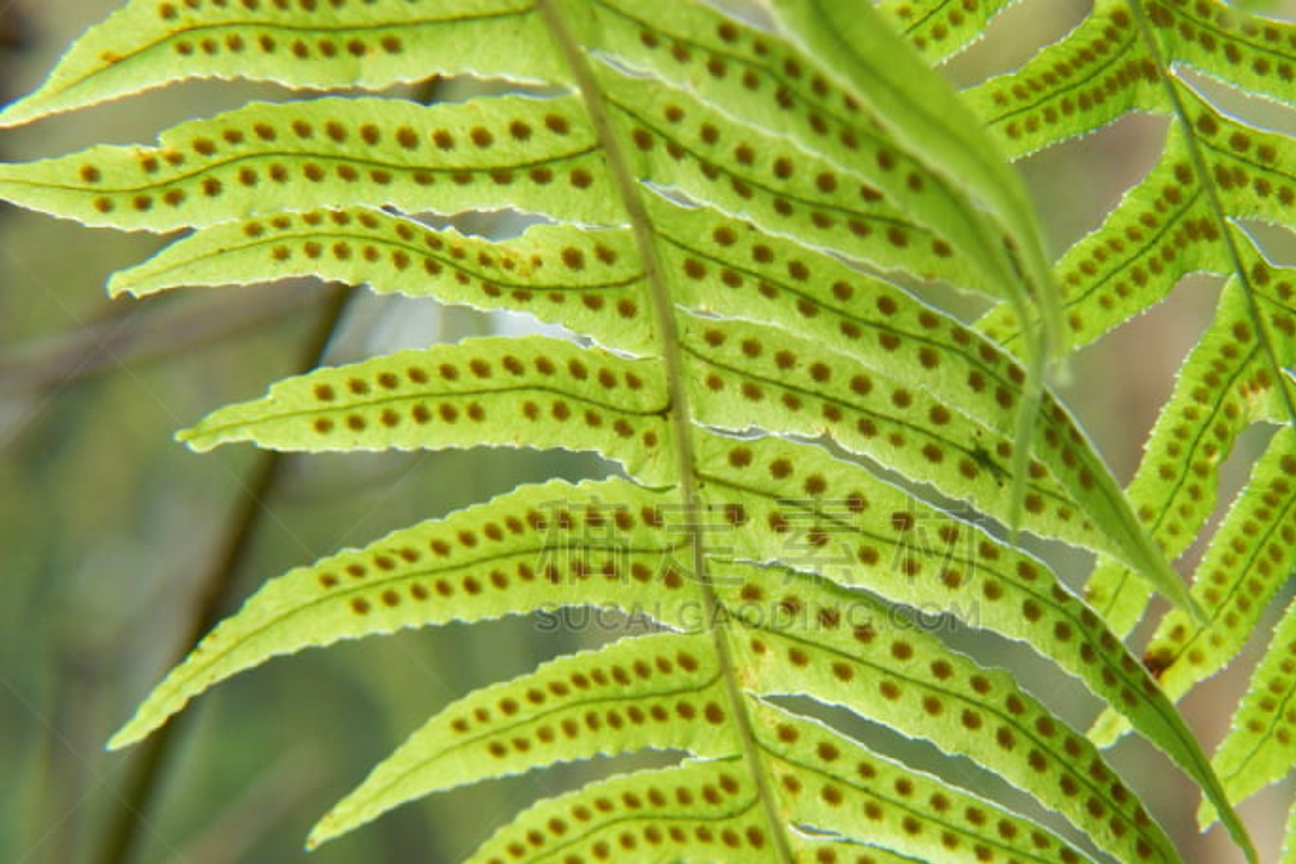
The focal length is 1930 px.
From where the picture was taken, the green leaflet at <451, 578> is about 184 millimetres away.
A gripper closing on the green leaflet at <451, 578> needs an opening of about 10 millimetres.
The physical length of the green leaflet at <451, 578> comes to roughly 58 millimetres.
